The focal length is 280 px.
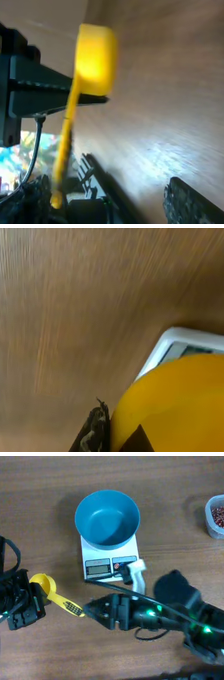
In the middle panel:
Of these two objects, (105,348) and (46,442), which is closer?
(105,348)

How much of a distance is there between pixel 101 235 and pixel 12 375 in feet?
0.63

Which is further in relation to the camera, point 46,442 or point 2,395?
point 46,442

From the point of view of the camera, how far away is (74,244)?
0.583 ft

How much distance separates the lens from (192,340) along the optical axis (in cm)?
24.1

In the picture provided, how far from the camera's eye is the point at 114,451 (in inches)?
2.93

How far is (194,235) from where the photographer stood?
17.6 centimetres

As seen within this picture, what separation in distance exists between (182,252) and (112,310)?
0.07 metres

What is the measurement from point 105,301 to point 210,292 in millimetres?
83

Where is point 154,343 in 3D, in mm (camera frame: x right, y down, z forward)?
(41, 3, 268)

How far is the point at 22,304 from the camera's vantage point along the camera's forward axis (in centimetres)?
21.9

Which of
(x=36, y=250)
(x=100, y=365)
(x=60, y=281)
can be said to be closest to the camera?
(x=36, y=250)

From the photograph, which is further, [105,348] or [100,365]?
[100,365]

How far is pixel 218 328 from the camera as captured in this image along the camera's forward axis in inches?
10.00

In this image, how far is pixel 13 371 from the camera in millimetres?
297

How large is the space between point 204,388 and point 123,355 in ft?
0.67

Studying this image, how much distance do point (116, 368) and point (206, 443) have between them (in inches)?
7.79

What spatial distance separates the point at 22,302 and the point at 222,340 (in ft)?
0.56

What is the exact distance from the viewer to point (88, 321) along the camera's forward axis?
23.9 cm

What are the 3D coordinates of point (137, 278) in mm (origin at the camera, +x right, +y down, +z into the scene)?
(19, -45, 203)

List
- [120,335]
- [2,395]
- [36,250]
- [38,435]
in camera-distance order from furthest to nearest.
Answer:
[38,435], [2,395], [120,335], [36,250]

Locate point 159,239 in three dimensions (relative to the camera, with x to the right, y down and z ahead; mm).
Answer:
(31, -65, 178)

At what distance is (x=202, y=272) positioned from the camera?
0.20 meters
